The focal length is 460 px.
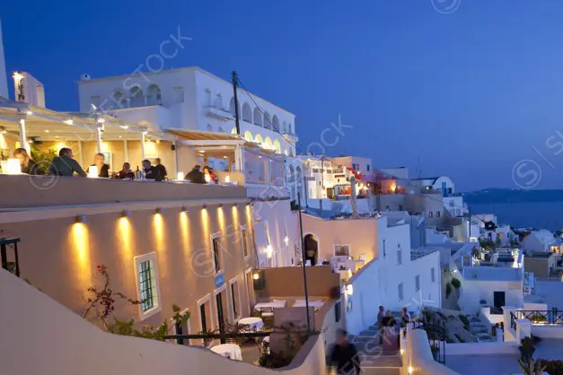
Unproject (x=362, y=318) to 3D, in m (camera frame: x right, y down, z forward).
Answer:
(3.34, 5.43, 18.53)

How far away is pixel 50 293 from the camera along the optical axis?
7.12 meters

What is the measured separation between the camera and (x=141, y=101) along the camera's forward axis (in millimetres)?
30799

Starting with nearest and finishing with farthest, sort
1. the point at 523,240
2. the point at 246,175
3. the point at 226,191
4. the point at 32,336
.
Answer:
1. the point at 32,336
2. the point at 226,191
3. the point at 246,175
4. the point at 523,240

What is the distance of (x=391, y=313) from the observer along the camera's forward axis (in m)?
19.9

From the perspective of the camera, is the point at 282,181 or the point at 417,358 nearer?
the point at 417,358

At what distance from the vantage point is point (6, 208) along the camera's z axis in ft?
21.2

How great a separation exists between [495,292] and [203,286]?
24.0 metres

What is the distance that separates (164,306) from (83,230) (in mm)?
3175

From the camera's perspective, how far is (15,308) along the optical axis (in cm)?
295

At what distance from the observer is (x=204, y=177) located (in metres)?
14.0

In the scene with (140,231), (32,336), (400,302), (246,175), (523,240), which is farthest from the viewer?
(523,240)

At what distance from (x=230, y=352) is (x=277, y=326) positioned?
2.89 m

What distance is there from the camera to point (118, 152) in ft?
54.0

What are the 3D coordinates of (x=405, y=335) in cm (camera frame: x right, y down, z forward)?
(350, 418, 1250)

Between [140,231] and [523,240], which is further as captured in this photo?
[523,240]

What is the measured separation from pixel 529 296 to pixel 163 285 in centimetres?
2538

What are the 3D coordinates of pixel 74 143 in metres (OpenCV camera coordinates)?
(-6.23, -1.30, 15.49)

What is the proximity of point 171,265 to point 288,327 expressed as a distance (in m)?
3.22

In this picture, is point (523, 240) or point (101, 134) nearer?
point (101, 134)

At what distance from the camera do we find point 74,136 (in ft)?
47.0

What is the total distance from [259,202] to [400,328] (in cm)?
704

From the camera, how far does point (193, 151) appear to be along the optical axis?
1757cm
